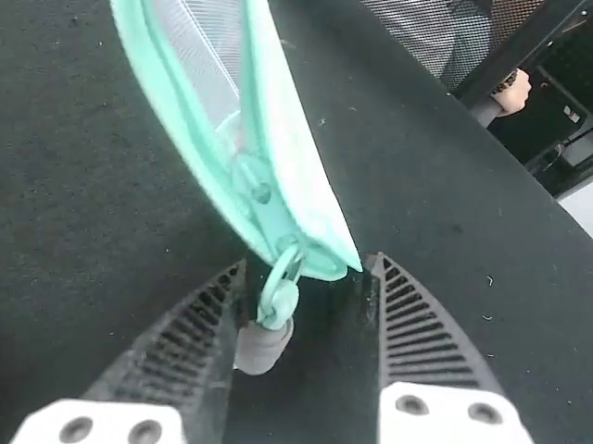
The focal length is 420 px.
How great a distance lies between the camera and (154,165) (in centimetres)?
27.8

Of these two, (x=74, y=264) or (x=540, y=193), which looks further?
(x=540, y=193)

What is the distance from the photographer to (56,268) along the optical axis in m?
0.224

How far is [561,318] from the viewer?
1.152ft

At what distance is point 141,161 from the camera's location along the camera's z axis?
0.276m

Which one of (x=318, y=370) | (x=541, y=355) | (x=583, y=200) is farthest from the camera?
(x=583, y=200)

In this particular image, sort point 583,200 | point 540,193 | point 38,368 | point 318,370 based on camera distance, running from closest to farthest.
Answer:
point 38,368
point 318,370
point 540,193
point 583,200

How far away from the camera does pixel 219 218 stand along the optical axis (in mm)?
277

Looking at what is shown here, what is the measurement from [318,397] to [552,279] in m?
0.257

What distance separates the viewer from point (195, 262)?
0.834 feet

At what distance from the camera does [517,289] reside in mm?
349

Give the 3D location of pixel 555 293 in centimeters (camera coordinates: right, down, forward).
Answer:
(22.7, 6.6, 36.4)

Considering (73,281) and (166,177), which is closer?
(73,281)

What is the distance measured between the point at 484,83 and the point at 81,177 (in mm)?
524

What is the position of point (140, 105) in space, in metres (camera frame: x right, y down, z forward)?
(-0.107, -0.079, 0.297)

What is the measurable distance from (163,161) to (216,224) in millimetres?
57

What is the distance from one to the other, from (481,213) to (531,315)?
0.096 metres

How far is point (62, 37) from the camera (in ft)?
0.991

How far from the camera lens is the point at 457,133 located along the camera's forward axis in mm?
435

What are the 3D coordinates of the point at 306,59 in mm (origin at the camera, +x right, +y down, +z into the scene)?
(13, -151, 402)

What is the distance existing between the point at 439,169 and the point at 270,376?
0.841ft

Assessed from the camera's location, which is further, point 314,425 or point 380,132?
point 380,132

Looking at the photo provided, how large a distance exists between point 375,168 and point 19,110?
262mm
